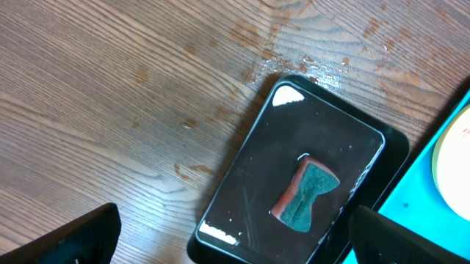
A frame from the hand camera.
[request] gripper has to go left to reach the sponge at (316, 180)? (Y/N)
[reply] N
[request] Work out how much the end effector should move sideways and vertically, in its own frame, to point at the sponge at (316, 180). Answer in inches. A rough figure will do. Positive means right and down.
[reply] [4, 5]
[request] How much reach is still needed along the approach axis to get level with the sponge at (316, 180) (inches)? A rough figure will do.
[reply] 8
